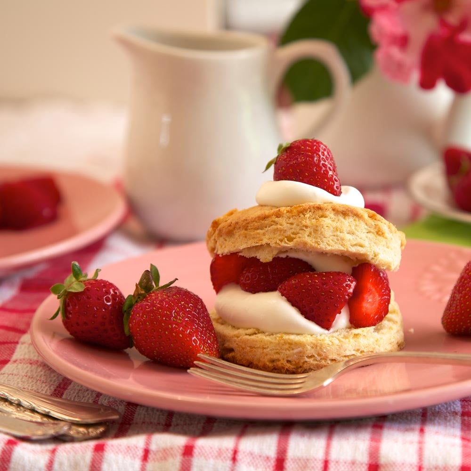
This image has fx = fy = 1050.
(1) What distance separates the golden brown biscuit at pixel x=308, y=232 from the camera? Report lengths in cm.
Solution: 39.8
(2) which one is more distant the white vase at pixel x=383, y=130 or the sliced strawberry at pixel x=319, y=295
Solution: white vase
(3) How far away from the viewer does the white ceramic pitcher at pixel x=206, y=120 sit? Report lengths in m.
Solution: 0.580
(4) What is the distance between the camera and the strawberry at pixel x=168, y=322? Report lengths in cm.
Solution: 39.2
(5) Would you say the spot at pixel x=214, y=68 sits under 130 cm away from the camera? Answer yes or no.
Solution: yes
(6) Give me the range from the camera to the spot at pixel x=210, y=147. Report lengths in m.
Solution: 0.581
